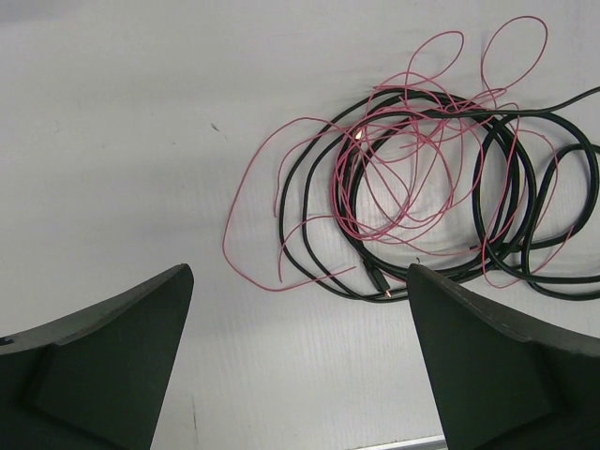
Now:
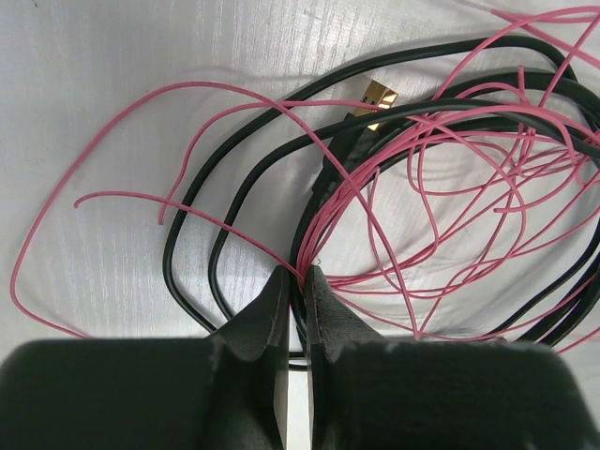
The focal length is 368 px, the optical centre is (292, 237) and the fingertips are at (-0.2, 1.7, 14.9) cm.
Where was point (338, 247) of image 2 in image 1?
[362, 207]
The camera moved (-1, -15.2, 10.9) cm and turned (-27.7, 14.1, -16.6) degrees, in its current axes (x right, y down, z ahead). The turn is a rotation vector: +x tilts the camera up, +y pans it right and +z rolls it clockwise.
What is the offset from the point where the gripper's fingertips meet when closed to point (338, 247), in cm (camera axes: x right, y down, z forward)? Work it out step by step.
In image 1: (362, 207)
Lens distortion: small
Corrected for the turn = (362, 207) rotated by (27.7, -14.1, 16.6) degrees = (309, 21)
Disparity in y = 21 - 247 = -226 px
Pixels from centre = 21 - 237 = -216 px
Depth = (focal length * move down - pixels from centre * move ahead) / disparity = (368 * (-15.2) - (-216) * 10.9) / (-226) = (-5593.6 - (-2354.4)) / (-226) = -3239.2 / (-226) = 14.3 cm
Right of the camera = (x - centre x) * depth / focal length = (338 - 292) * 14.3 / 368 = 1.8 cm
Down from the camera = (y - centre y) * depth / focal length = (247 - 237) * 14.3 / 368 = 0.4 cm
From the fingertips = (right, down, depth) - fingertips = (1.8, 0.4, 14.3) - (-0.2, 1.7, 14.9) = (2.0, -1.3, -0.6) cm
Would closing now pinch that exact spot? maybe
